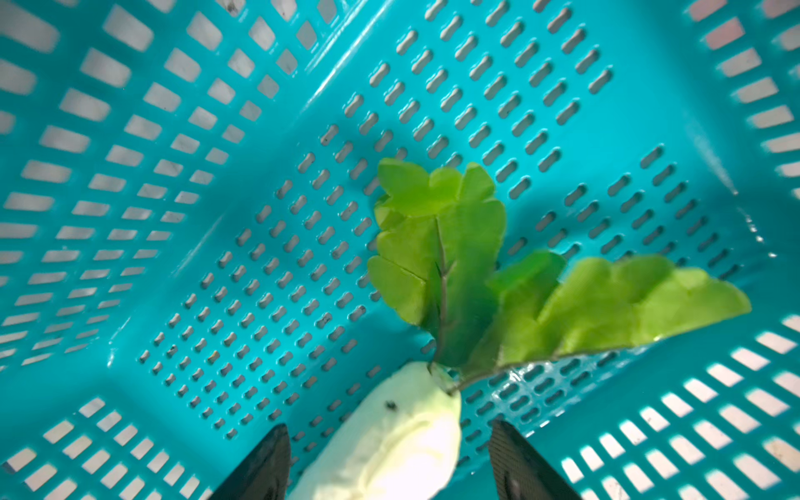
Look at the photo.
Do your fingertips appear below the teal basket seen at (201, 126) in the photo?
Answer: Yes.
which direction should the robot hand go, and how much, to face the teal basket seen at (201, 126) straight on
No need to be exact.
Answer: About 7 centimetres left and 9 centimetres up.
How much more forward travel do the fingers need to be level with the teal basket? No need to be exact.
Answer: About 6 centimetres along the axis.
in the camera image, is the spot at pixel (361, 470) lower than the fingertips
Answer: Yes.
